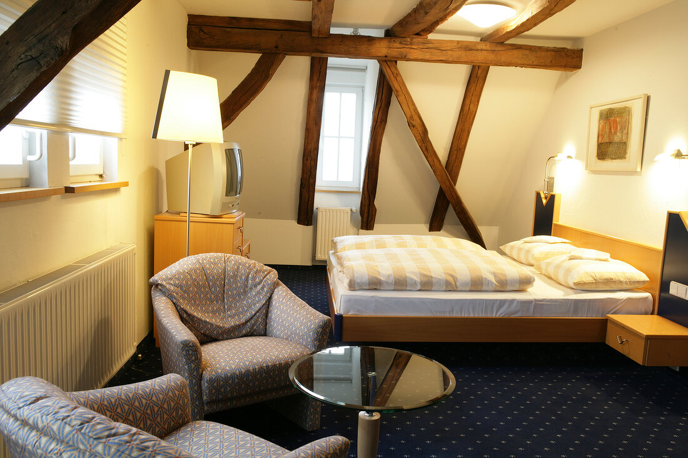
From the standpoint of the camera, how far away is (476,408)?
2.79 m

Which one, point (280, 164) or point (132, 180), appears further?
point (280, 164)

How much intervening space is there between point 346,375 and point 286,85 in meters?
3.48

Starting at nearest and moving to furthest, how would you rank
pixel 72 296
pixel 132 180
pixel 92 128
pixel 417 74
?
pixel 72 296 < pixel 92 128 < pixel 132 180 < pixel 417 74

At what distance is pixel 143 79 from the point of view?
3.24 metres

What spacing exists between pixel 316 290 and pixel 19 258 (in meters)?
3.23

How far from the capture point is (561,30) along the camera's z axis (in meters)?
4.40

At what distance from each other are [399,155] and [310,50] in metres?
1.53

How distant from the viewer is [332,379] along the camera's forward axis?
2.02m

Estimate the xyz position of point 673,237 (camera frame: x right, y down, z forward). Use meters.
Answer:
(2.11, 0.06, 3.35)

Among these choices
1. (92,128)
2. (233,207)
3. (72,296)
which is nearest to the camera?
(72,296)

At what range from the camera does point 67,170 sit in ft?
7.66

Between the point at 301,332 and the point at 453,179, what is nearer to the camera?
the point at 301,332

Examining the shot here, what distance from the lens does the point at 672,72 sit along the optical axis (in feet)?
11.8

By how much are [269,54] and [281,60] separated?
4.5 inches

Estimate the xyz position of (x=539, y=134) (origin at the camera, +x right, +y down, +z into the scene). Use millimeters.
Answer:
(1966, -950, 5254)

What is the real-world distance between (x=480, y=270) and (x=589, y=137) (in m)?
1.90

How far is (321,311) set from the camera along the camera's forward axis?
4.26 m

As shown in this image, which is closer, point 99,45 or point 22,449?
point 22,449

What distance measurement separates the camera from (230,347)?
2.42 meters

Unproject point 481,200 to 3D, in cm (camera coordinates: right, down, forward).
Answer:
(155, -33, 591)

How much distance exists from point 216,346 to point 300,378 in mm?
624

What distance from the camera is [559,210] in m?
4.87
